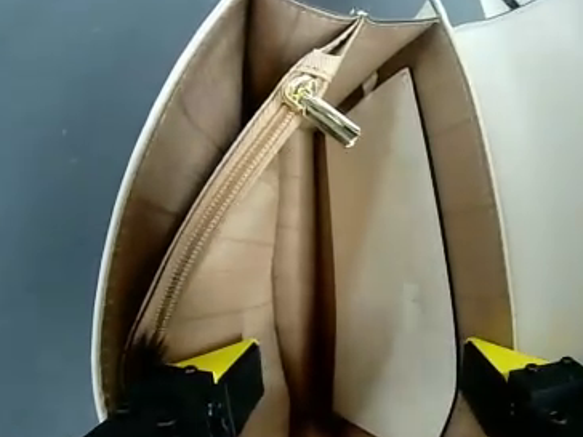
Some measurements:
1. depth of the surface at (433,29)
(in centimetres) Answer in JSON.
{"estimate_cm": 11.8}
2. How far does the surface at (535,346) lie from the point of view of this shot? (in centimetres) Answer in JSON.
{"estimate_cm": 8.5}
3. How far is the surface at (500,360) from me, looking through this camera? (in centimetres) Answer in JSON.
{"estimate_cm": 7.9}
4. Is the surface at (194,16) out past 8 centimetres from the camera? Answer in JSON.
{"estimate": true}
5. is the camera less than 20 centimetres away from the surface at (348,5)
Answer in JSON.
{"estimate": false}
